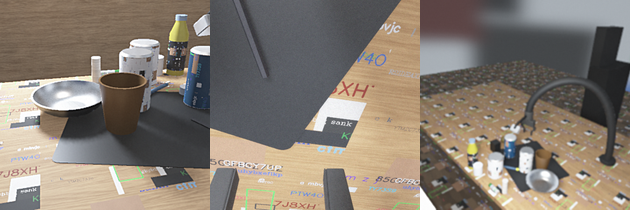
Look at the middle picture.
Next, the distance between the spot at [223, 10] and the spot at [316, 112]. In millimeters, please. About 112 millimeters
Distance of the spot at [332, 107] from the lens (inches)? About 8.5 inches
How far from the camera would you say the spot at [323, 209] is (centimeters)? About 34.2 centimeters
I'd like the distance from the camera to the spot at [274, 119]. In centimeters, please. About 22.1 centimeters
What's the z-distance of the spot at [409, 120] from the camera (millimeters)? About 232 millimeters
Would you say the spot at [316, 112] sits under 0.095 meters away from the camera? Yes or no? No
